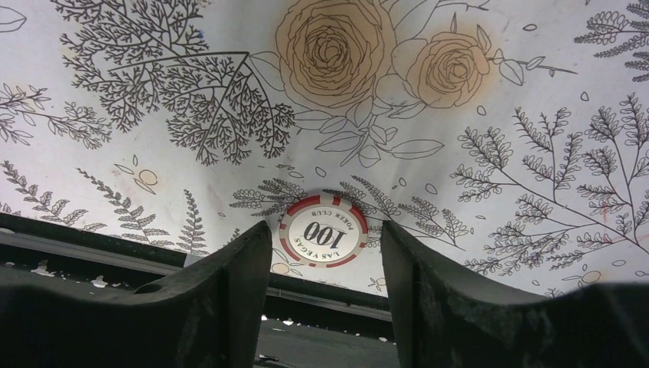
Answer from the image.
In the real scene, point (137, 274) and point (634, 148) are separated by 234 millimeters, point to point.
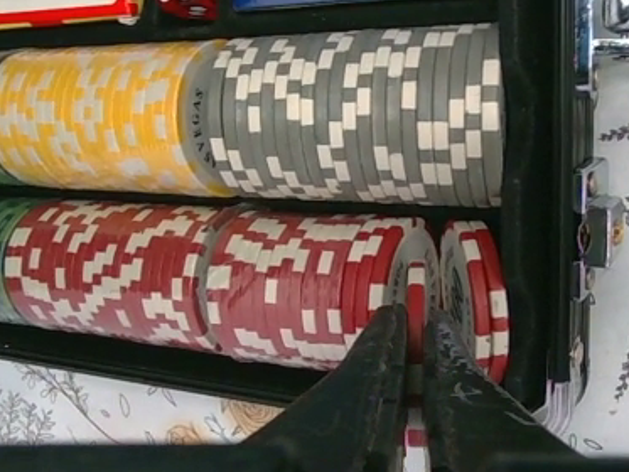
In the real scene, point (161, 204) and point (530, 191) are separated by 109 millimeters, point to point.
